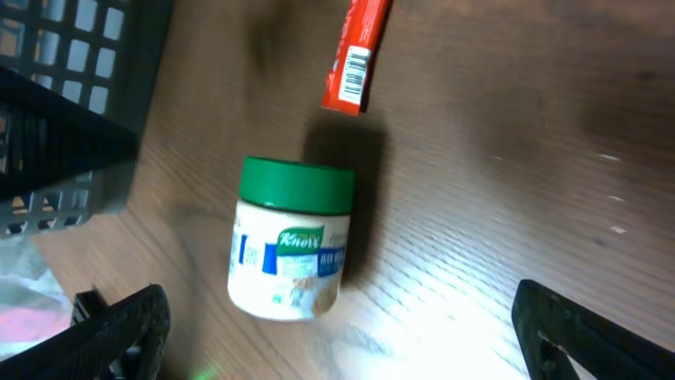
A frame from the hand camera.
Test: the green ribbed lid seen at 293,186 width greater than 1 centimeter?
Yes
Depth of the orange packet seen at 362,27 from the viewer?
21 centimeters
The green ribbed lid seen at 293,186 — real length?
6 centimeters
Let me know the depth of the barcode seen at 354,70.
21 centimeters
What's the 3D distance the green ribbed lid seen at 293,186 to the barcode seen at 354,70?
9 centimeters
